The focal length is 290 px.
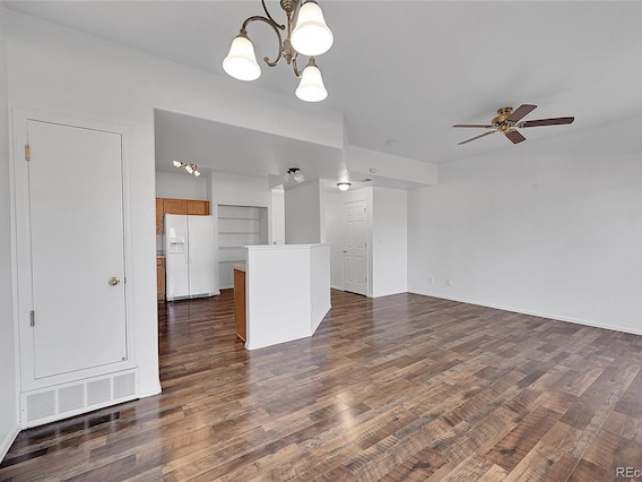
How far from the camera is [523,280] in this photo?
15.8ft

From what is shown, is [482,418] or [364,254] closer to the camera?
[482,418]

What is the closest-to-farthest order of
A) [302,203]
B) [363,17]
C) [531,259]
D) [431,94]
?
[363,17]
[431,94]
[531,259]
[302,203]

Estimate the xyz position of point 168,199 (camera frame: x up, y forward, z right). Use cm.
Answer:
(91, 638, -334)

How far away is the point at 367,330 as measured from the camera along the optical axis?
4.02 metres

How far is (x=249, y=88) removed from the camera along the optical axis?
2878 millimetres

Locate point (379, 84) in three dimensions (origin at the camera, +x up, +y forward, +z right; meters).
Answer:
(1.59, 2.89, 0.60)

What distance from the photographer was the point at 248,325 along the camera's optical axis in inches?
135

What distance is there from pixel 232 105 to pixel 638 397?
4.38m

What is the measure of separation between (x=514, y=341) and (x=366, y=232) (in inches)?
138

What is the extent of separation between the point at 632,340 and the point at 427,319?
247 cm

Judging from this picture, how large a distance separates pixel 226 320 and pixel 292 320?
1.44 meters

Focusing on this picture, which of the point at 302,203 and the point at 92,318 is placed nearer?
the point at 92,318

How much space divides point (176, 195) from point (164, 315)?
303 cm

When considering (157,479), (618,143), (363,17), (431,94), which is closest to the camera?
(157,479)

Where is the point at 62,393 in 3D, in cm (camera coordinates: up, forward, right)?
(-112, 215, -190)

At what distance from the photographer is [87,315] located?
2.23m

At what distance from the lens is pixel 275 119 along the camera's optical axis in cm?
304

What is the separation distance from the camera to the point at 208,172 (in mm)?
6656

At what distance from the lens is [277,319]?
11.9ft

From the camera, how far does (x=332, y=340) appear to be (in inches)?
146

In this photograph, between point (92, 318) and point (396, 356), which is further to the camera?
point (396, 356)

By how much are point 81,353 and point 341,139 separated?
10.6 feet
